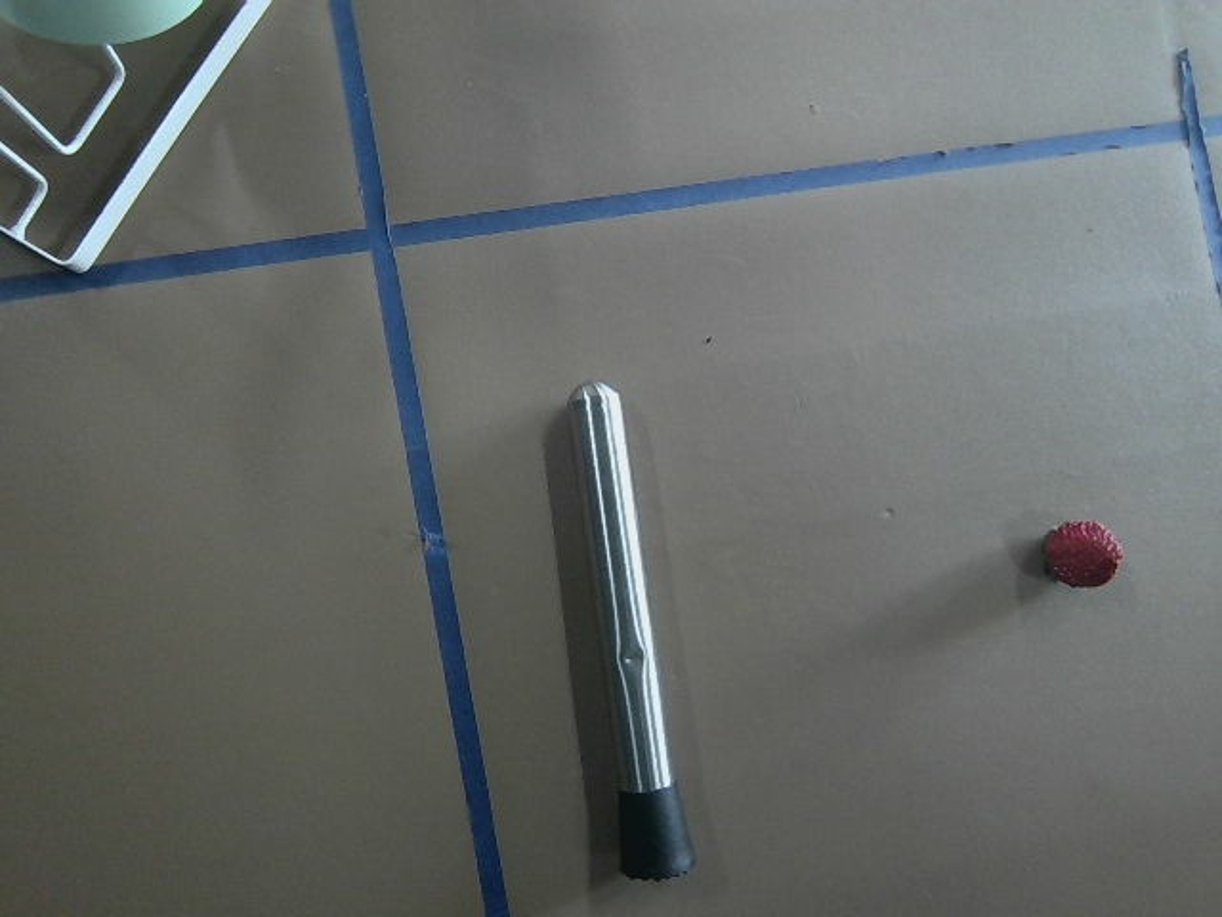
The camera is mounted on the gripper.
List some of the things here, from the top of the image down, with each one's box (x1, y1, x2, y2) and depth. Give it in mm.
1. metal cocktail muddler: [569, 382, 695, 879], 367 mm
2. red raspberry: [1044, 522, 1123, 586], 395 mm

